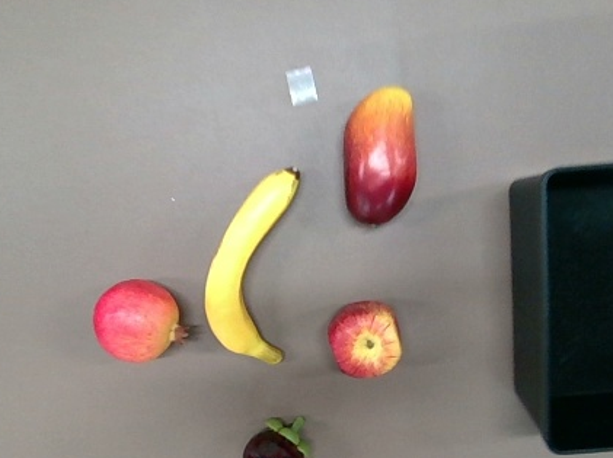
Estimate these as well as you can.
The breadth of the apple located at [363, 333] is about 6.1 centimeters.
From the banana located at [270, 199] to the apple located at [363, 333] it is 14.6 centimeters.
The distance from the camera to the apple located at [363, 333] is 50.4 centimeters.
